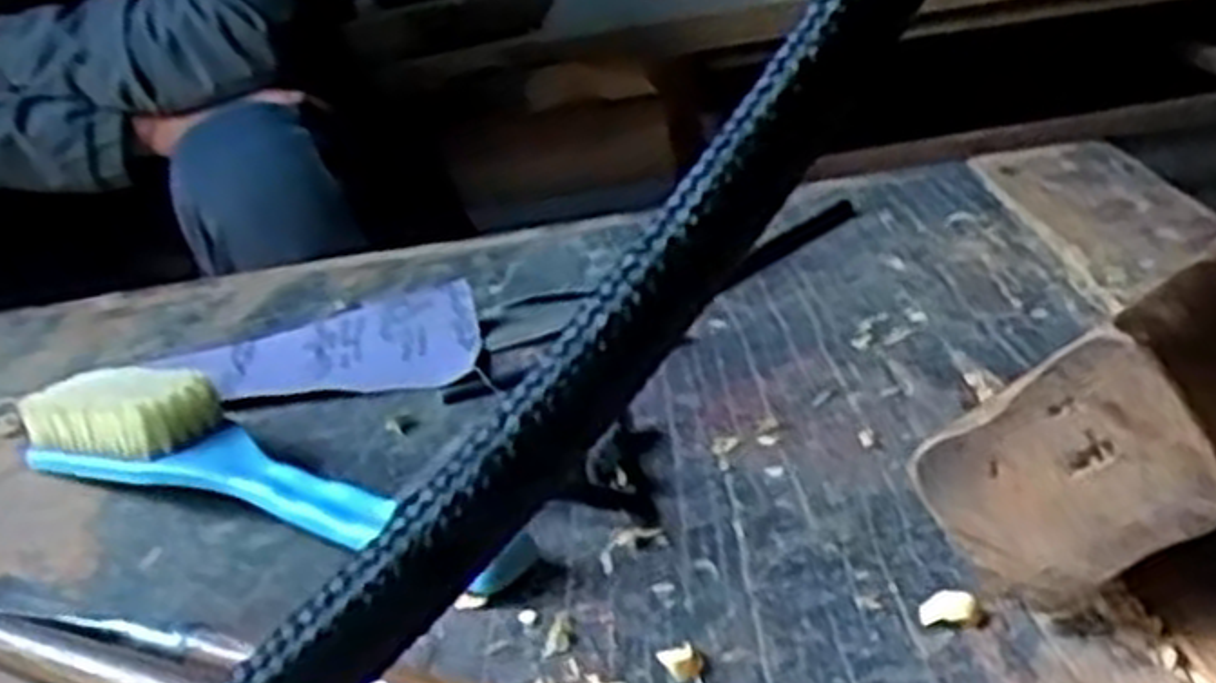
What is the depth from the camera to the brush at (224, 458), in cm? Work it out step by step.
Edges: (17, 404), (537, 552)
Physical span parallel to the image plane: about 17.1 cm
Span in pixels = sqrt((537 - 17)^2 + (552 - 404)^2) = 541 px
Focal length: about 1360 px
Depth = focal length * physical span / span in pixels = 1360 * 17.1 / 541 = 43.0 cm
